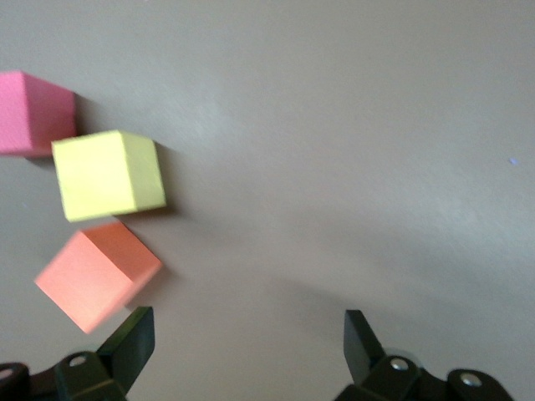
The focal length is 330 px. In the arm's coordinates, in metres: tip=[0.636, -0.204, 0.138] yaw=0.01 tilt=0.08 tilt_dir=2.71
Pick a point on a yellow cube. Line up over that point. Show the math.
Yellow cube: at (109, 170)
Going straight down, the gripper lands at: (270, 261)
Gap right in the picture ≈ -0.121 m
Gap up in the picture ≈ 0.085 m
Picture right, in the arm's axes = (cos(yaw), sin(yaw)) = (cos(0.01), sin(0.01)) = (1.000, 0.010)
Picture up, in the arm's axes = (-sin(yaw), cos(yaw)) = (-0.010, 1.000)
Move = gap right * picture right + gap up * picture up = -0.121 * (1.000, 0.010) + 0.085 * (-0.010, 1.000) = (-0.122, 0.084) m
New position = tip + move = (0.636, -0.204) + (-0.122, 0.084) = (0.514, -0.120) m
Distance to move = sqrt((-0.122)^2 + 0.084^2) = 0.148 m
Already lined up (within 0.02 m)? 0.148 >= 0.02, so no
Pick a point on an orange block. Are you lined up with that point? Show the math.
Orange block: at (104, 265)
Going straight down, the gripper lands at: (270, 261)
Gap right in the picture ≈ -0.129 m
Gap up in the picture ≈ 0.010 m
Picture right, in the arm's axes = (cos(yaw), sin(yaw)) = (cos(0.01), sin(0.01)) = (1.000, 0.010)
Picture up, in the arm's axes = (-sin(yaw), cos(yaw)) = (-0.010, 1.000)
Move = gap right * picture right + gap up * picture up = -0.129 * (1.000, 0.010) + 0.010 * (-0.010, 1.000) = (-0.129, 0.009) m
New position = tip + move = (0.636, -0.204) + (-0.129, 0.009) = (0.507, -0.195) m
Distance to move = sqrt((-0.129)^2 + 0.009^2) = 0.129 m
Lined up (within 0.02 m)? 0.129 >= 0.02, so no
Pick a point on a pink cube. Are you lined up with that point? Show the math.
Pink cube: at (36, 106)
Going straight down, the gripper lands at: (270, 261)
Gap right in the picture ≈ -0.190 m
Gap up in the picture ≈ 0.141 m
Picture right, in the arm's axes = (cos(yaw), sin(yaw)) = (cos(0.01), sin(0.01)) = (1.000, 0.010)
Picture up, in the arm's axes = (-sin(yaw), cos(yaw)) = (-0.010, 1.000)
Move = gap right * picture right + gap up * picture up = -0.190 * (1.000, 0.010) + 0.141 * (-0.010, 1.000) = (-0.191, 0.139) m
New position = tip + move = (0.636, -0.204) + (-0.191, 0.139) = (0.445, -0.065) m
Distance to move = sqrt((-0.191)^2 + 0.139^2) = 0.236 m
Lined up (within 0.02 m)? 0.236 >= 0.02, so no
